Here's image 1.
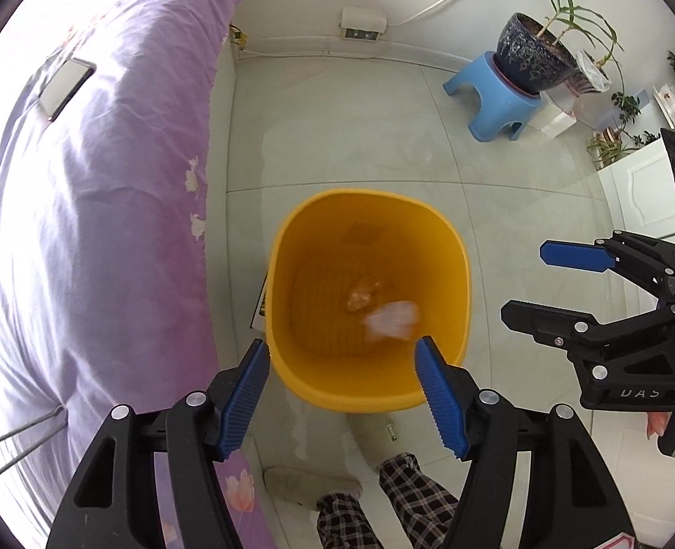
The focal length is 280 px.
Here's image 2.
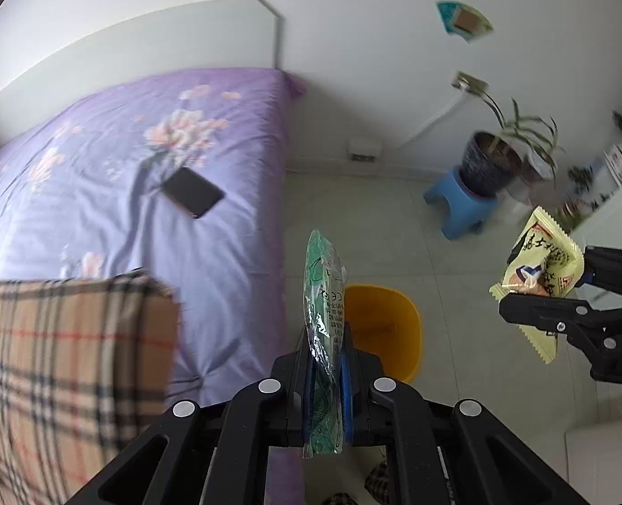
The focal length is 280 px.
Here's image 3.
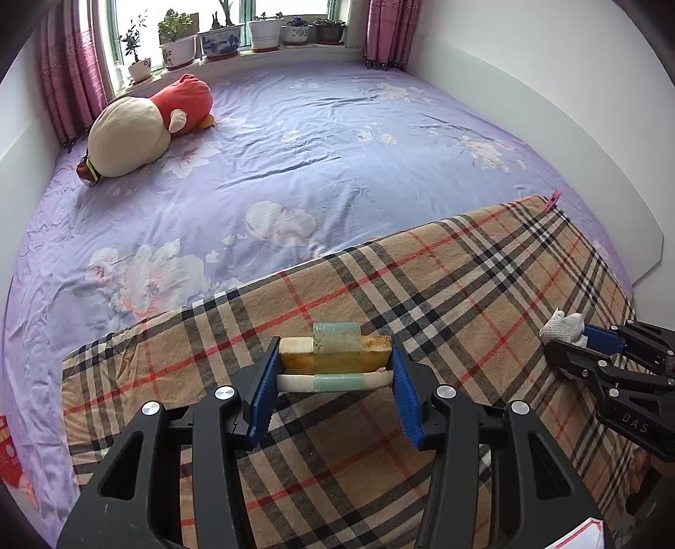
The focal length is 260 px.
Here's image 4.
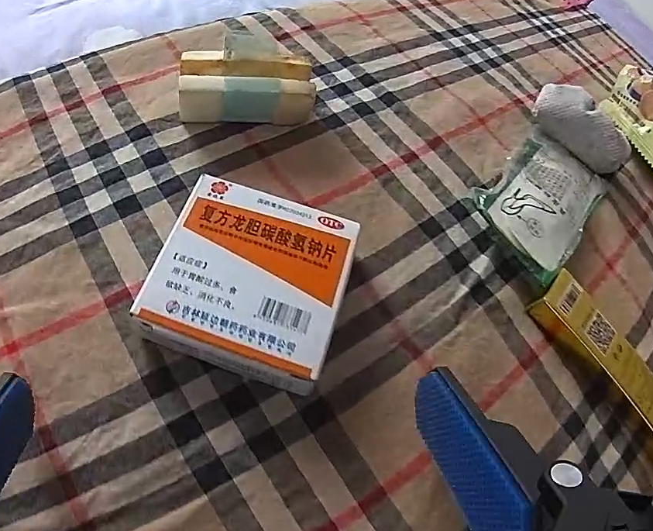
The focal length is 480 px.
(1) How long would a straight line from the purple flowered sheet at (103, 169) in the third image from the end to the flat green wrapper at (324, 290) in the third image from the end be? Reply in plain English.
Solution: The real-world distance between the purple flowered sheet at (103, 169) in the third image from the end and the flat green wrapper at (324, 290) in the third image from the end is approximately 769 mm.
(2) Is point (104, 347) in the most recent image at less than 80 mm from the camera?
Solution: nope
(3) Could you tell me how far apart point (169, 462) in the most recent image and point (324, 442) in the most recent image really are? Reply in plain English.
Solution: Taking depth into account, point (169, 462) in the most recent image and point (324, 442) in the most recent image are 41 mm apart.
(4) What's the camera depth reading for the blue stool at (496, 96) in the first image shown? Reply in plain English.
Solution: Relative to the camera, the blue stool at (496, 96) in the first image shown sits at a depth of 611 mm.
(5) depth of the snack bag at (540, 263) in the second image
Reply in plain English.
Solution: Relative to the camera, the snack bag at (540, 263) in the second image sits at a depth of 110 mm.
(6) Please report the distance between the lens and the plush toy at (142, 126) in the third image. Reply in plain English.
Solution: The plush toy at (142, 126) in the third image is at a depth of 508 mm.
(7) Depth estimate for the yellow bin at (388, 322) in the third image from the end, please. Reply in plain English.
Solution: The distance between the lens and the yellow bin at (388, 322) in the third image from the end is 652 mm.
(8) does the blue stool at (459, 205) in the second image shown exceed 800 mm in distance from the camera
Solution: yep
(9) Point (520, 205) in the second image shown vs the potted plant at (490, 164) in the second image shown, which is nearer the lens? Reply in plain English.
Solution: For point (520, 205) in the second image shown versus the potted plant at (490, 164) in the second image shown, closer to the camera is the potted plant at (490, 164) in the second image shown.
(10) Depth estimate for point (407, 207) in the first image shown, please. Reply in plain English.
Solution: Point (407, 207) in the first image shown sits 292 mm from the camera.
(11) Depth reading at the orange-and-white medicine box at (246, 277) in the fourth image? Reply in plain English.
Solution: The image puts the orange-and-white medicine box at (246, 277) in the fourth image at a depth of 122 mm.
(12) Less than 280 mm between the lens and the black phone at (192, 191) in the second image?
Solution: nope
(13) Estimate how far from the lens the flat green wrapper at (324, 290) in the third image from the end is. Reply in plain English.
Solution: The estimated depth of the flat green wrapper at (324, 290) in the third image from the end from the camera is 102 mm.
